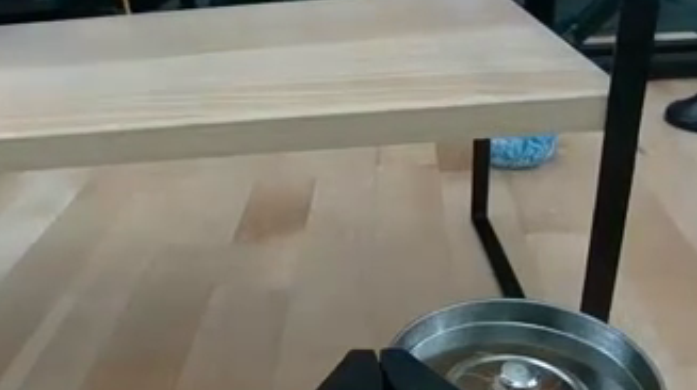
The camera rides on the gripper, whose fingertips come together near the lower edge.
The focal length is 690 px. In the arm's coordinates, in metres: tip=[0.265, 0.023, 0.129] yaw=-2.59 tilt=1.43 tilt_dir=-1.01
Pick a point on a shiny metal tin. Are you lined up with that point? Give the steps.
Shiny metal tin: pixel (527, 376)
Going straight down, the gripper lands: below the image
Gap right in the image ~ 0.049 m
Gap up in the image ~ 0.074 m
Image right, in the arm's axes = (cos(yaw), sin(yaw)) = (cos(-2.59), sin(-2.59)) = (-0.852, -0.524)
Image up, in the arm's axes = (-sin(yaw), cos(yaw)) = (0.524, -0.852)
Move = gap right * image right + gap up * image up = 0.049 * (-0.852, -0.524) + 0.074 * (0.524, -0.852) = (-0.003, -0.089) m
New position = tip + move = (0.265, 0.023) + (-0.003, -0.089) = (0.262, -0.066) m
Length of the move = sqrt((-0.003)**2 + (-0.089)**2) = 0.089 m
Lined up (within 0.02 m)? 0.089 >= 0.02, so no
